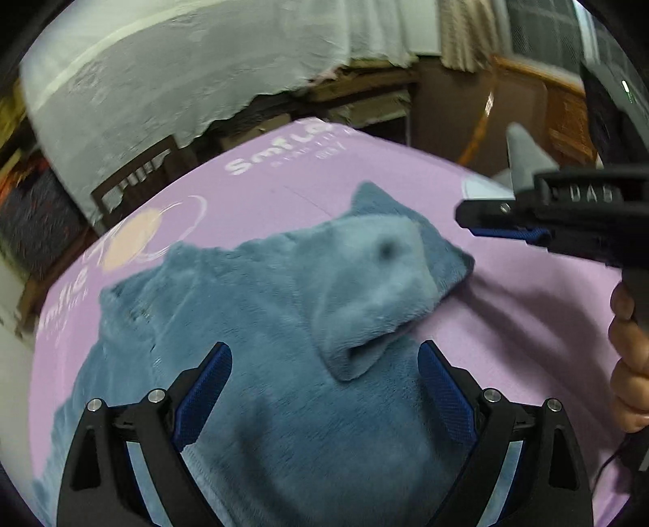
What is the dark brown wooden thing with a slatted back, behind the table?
a chair
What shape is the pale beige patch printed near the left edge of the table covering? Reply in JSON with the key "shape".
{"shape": "round"}
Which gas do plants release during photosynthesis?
oxygen
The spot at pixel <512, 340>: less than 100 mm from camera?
no
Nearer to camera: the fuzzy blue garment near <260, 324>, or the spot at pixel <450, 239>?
fuzzy blue garment near <260, 324>
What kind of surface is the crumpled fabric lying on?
a light purple printed tabletop
